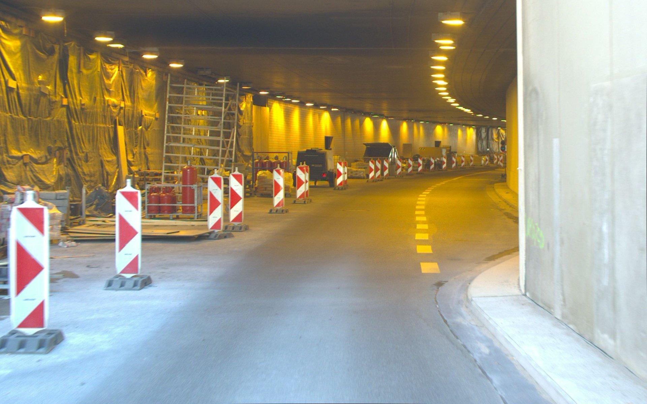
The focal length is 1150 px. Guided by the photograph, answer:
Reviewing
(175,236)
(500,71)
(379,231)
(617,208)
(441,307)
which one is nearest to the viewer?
(617,208)

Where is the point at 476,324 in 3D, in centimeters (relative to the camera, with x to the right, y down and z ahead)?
(152, 123, 1129)

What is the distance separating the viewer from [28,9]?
913 inches

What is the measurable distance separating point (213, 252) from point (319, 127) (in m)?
50.1

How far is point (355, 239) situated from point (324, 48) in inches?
422

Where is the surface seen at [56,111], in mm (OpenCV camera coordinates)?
(-5901, -1915, 25759)

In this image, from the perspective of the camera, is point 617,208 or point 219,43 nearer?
point 617,208

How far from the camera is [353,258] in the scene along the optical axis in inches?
711

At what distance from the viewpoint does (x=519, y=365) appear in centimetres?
898

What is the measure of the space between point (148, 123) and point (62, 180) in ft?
30.9

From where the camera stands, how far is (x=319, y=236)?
73.6 feet

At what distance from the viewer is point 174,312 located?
11921 mm

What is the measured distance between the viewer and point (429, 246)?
20390mm

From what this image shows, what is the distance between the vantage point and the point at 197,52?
109 ft

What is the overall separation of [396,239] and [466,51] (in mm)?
11131

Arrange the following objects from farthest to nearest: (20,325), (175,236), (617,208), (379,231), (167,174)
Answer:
(167,174), (379,231), (175,236), (20,325), (617,208)

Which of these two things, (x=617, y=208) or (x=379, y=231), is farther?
(x=379, y=231)

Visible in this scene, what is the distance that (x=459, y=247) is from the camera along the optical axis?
2026 cm

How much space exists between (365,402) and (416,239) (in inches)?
570

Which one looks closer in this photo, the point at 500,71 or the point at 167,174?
the point at 167,174

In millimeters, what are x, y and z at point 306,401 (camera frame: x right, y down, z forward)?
(-100, 1353, 7720)

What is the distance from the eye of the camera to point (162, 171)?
33.0 metres

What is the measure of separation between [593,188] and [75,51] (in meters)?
19.6
